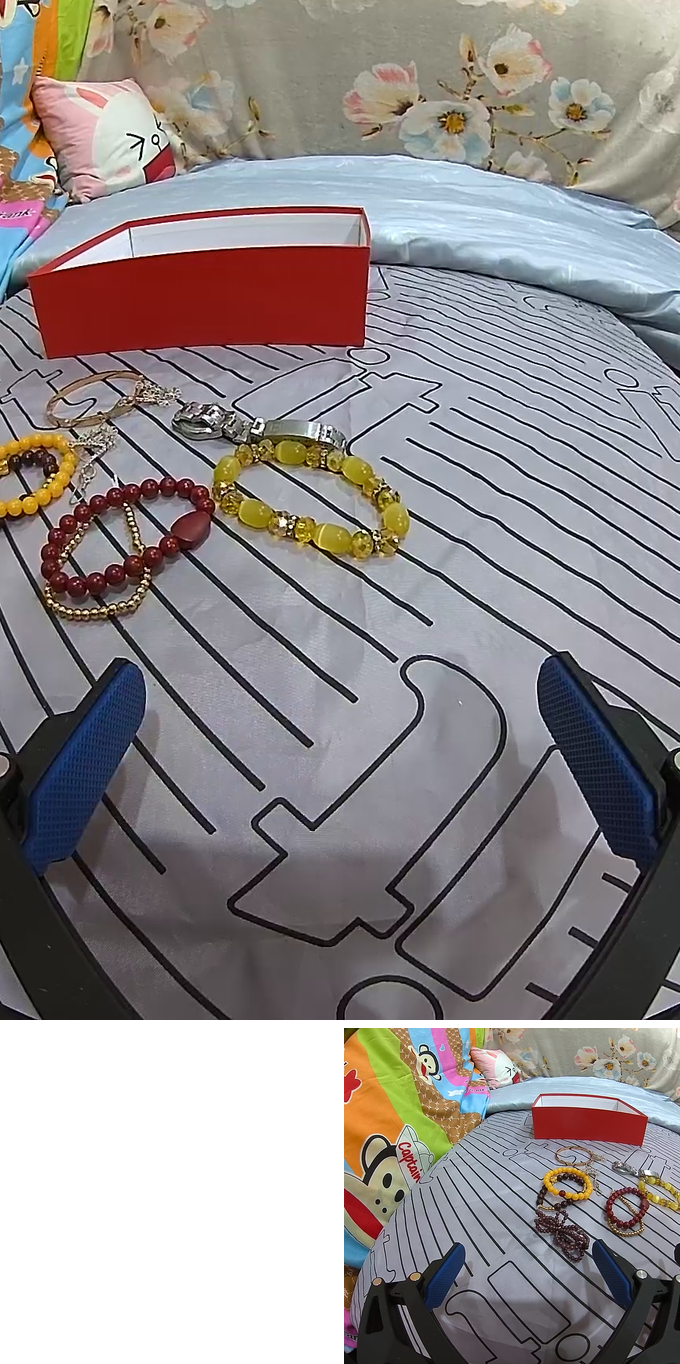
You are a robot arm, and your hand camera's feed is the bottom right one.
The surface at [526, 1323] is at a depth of 92 mm.
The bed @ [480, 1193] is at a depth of 206 mm.
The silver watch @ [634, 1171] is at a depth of 181 mm.
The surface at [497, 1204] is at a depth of 187 mm.
